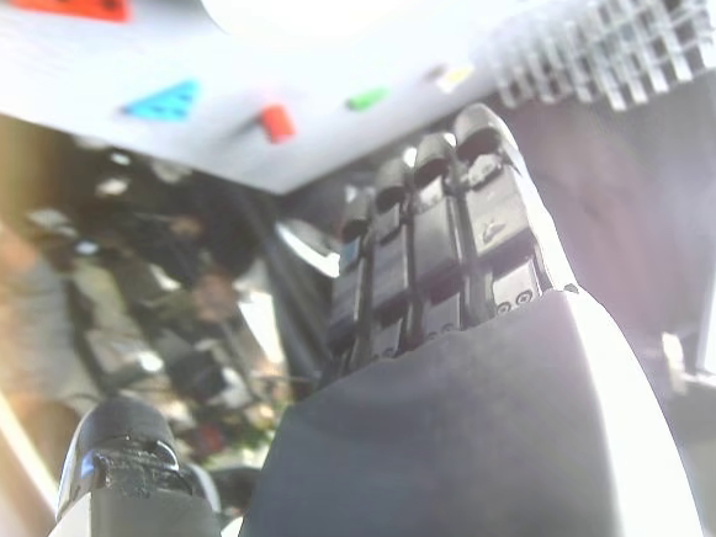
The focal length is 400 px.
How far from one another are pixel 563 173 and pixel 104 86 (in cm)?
89.0

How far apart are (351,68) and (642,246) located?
760 millimetres

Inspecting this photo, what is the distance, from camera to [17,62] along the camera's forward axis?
0.713ft

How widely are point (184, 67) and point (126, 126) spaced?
7.9 cm

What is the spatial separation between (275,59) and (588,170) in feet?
2.559

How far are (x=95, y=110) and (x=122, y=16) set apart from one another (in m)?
0.106

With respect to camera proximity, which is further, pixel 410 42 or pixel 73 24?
pixel 410 42

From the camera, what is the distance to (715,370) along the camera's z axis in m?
0.496

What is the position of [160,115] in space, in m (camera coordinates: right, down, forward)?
(-0.153, -0.119, 0.329)

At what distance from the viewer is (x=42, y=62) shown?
226 mm

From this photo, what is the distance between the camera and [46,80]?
9.48 inches

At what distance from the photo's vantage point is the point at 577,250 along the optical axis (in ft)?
2.996

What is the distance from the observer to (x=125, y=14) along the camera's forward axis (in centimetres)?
21.0

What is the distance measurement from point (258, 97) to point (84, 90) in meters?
0.158

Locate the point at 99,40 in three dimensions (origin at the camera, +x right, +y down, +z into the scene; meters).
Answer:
(-0.140, -0.124, 0.231)

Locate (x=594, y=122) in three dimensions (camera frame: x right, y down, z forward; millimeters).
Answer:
(497, -307, 846)

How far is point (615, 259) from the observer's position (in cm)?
88.0

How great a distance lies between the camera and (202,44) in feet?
0.915

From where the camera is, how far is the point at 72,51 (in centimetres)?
22.9
